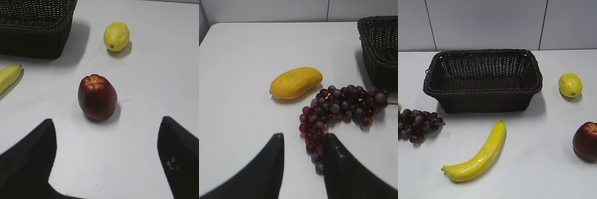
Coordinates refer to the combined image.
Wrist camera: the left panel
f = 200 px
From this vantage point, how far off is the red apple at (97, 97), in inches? 13.4 inches
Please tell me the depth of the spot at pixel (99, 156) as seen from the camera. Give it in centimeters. 34.8 centimeters
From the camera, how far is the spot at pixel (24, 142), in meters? 0.094 meters
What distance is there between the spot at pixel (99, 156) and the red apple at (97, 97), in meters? 0.099 meters
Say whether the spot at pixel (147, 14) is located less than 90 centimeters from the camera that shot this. Yes
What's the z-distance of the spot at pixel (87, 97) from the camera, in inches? 13.6 inches
